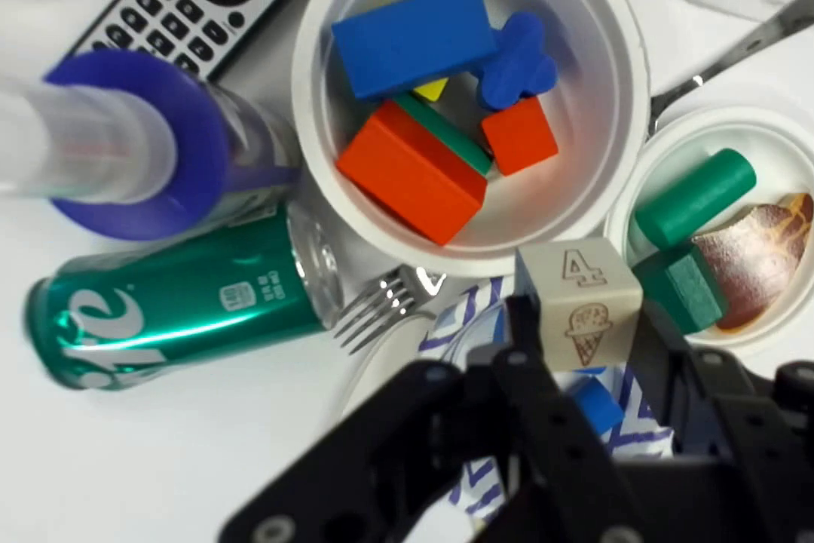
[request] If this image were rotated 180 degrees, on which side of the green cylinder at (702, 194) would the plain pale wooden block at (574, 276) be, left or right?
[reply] right
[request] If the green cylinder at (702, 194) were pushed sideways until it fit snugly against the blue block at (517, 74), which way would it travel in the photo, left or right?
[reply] left
